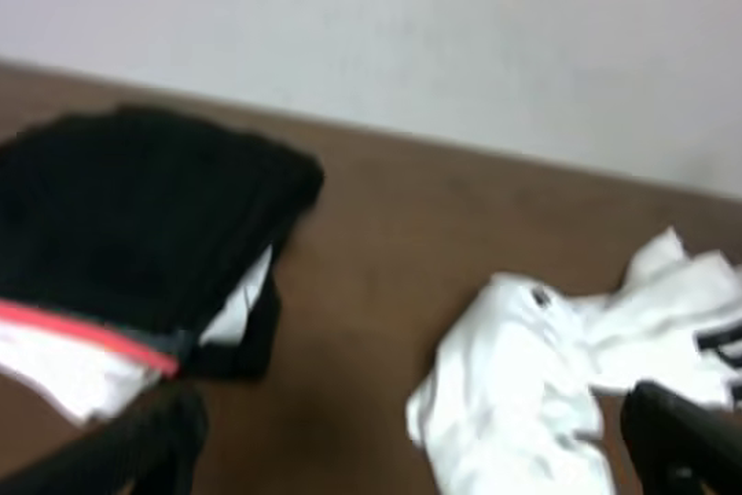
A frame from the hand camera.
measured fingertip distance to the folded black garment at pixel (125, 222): 0.27 metres
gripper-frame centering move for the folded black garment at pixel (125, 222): 0.19 metres to the left, 0.04 metres down
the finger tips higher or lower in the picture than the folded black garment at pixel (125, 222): lower
